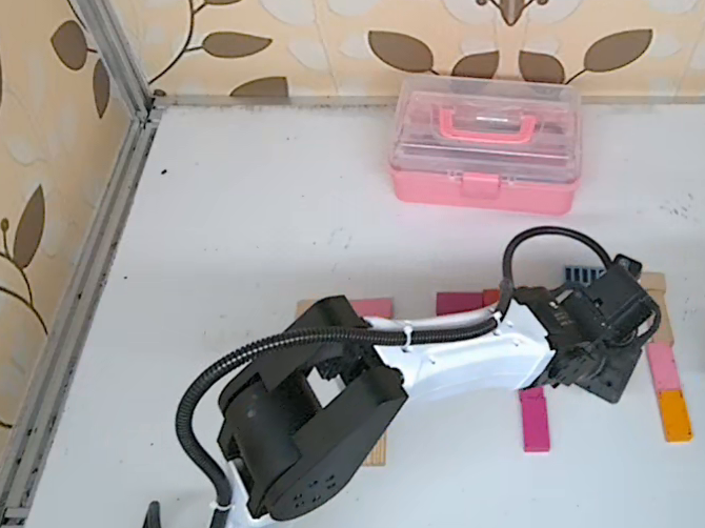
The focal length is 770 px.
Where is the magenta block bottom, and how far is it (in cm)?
(537, 430), 88.3 cm
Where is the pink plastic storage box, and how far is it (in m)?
(489, 145), 1.014 m
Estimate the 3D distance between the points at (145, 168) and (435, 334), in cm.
74.4
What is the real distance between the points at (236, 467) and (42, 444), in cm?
49.8
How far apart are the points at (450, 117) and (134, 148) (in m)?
0.546
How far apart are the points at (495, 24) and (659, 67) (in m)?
0.273
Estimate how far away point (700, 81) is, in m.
1.239
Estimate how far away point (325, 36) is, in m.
1.165
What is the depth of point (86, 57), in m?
1.130
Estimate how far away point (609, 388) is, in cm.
81.0
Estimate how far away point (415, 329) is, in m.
0.567
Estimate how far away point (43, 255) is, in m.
1.007
